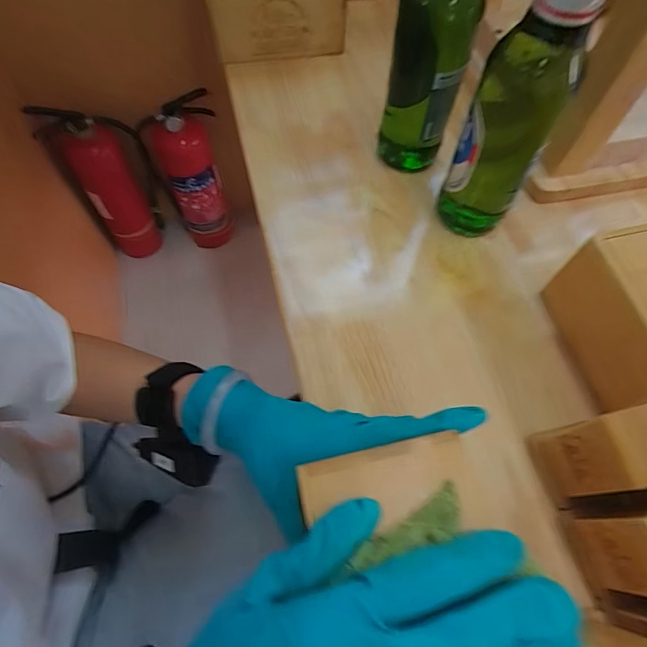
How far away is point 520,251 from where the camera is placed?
41.9 cm

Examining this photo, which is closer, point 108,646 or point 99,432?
point 108,646

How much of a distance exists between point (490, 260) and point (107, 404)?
37.2 cm

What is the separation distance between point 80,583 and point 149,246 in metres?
1.019

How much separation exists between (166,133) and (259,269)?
0.470 meters

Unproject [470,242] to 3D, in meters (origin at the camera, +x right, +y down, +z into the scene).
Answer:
(0.145, -0.080, 0.413)

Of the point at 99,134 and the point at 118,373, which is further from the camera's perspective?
the point at 99,134

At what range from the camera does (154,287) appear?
4.421 ft

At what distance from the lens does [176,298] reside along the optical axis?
1.362 m

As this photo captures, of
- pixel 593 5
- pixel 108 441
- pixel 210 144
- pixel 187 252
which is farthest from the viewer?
pixel 187 252

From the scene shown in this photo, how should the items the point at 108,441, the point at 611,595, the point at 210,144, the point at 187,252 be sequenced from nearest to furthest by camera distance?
the point at 611,595, the point at 108,441, the point at 210,144, the point at 187,252

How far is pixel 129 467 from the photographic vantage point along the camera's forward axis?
18.35 inches

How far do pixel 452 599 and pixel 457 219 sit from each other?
0.335m

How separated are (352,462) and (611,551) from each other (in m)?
0.195

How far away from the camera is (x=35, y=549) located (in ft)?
1.047

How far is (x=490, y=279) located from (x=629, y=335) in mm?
125

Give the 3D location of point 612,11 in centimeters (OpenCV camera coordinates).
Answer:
(21.3, -23.0, 30.8)

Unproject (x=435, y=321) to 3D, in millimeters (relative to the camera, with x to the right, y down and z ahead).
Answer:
(100, -1, 374)

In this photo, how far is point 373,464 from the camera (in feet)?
0.681

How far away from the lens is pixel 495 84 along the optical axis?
301 millimetres

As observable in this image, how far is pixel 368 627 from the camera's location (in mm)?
147

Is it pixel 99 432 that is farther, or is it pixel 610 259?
pixel 99 432

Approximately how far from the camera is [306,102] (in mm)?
498
